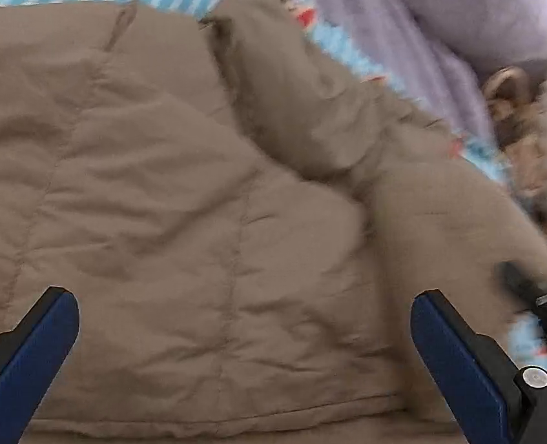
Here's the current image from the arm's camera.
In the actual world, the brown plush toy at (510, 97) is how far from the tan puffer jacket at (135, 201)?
0.677 m
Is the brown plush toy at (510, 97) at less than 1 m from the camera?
Yes
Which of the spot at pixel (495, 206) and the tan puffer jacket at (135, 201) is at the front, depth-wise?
The tan puffer jacket at (135, 201)
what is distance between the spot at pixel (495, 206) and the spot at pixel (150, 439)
0.246 m
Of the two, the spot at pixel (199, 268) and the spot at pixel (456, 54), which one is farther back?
The spot at pixel (456, 54)
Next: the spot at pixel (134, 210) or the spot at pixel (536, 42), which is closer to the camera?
The spot at pixel (134, 210)
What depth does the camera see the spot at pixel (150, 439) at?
0.152 m
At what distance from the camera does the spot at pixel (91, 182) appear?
0.151 m
